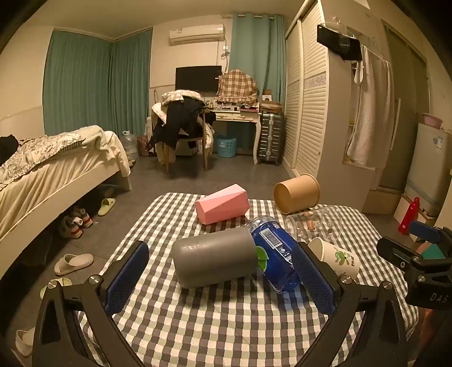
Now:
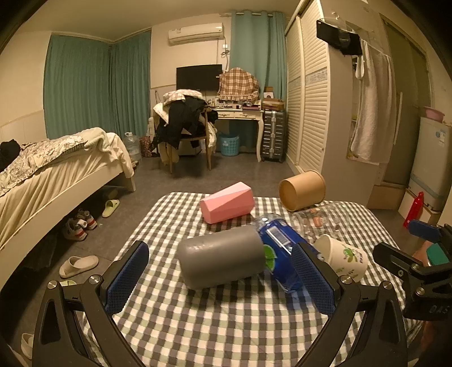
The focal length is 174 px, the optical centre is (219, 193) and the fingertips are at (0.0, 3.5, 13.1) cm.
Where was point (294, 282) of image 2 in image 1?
[285, 283]
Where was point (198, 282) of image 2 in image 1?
[192, 281]
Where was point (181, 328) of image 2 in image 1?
[175, 326]
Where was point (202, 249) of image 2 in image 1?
[197, 249]
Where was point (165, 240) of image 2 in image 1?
[161, 240]
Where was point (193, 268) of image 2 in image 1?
[187, 268]
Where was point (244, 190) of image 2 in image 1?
[239, 192]
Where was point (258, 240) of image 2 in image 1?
[251, 242]
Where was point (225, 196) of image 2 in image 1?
[220, 197]
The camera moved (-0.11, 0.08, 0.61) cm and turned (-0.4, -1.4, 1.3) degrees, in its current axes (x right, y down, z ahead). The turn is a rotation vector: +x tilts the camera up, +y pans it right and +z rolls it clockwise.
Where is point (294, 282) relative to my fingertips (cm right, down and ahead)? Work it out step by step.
In image 1: (285, 283)
Lens distortion: too large to triangulate
Depth by eye: about 17.4 cm
Right of the camera: about 8.9 cm
Down from the camera: about 10.5 cm
Offset = (right, down, depth) - fingertips = (8.9, 10.5, 17.4) - (0.0, 3.5, 13.1) = (8.9, 7.0, 4.3) cm
Between the fingers? no
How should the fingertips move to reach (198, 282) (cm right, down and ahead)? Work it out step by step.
In image 1: (192, 281)
Lens distortion: too large to triangulate
Depth by eye: about 18.7 cm
Right of the camera: about -2.5 cm
Down from the camera: about 10.6 cm
Offset = (right, down, depth) - fingertips = (-2.5, 10.6, 18.7) - (0.0, 3.5, 13.1) = (-2.5, 7.1, 5.6) cm
Between the fingers? no
